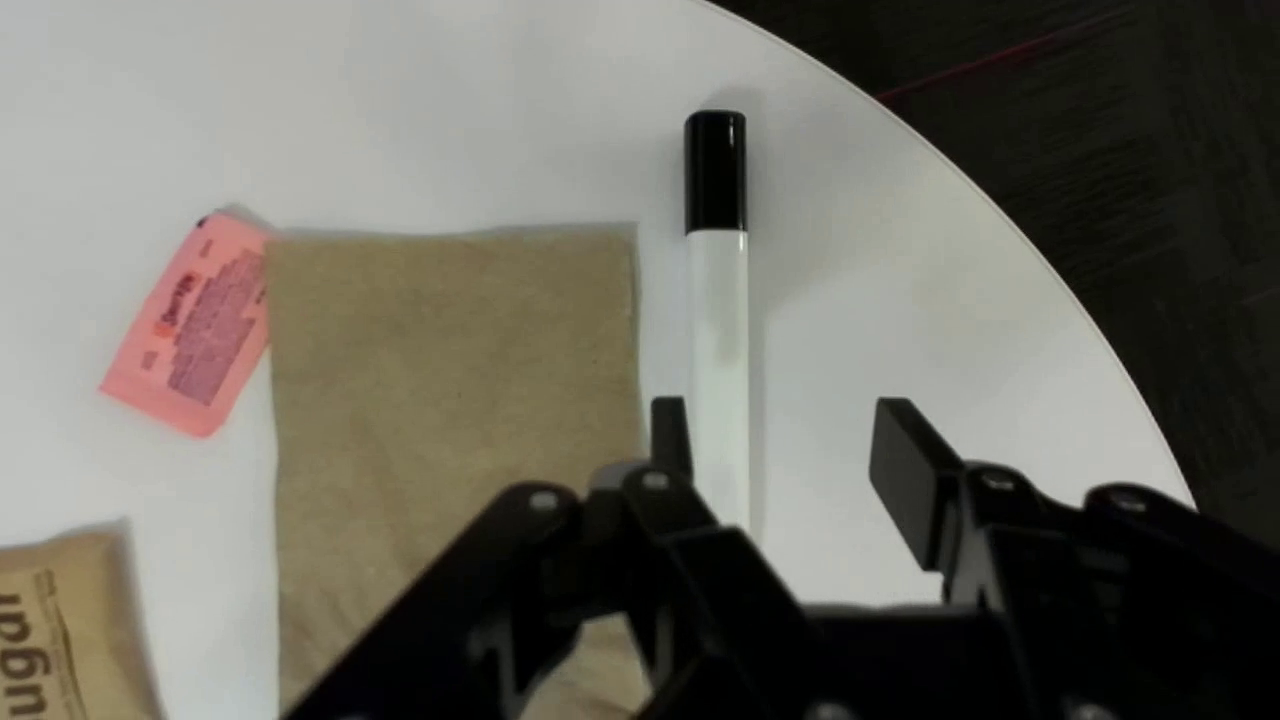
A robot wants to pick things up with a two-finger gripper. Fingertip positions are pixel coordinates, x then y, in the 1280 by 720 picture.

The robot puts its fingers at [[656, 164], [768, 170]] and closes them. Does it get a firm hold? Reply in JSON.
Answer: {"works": true}

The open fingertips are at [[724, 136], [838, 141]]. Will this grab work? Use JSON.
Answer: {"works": false, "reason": "finger_hits_object"}

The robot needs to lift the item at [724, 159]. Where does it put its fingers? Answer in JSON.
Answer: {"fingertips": [[649, 180], [776, 183]]}

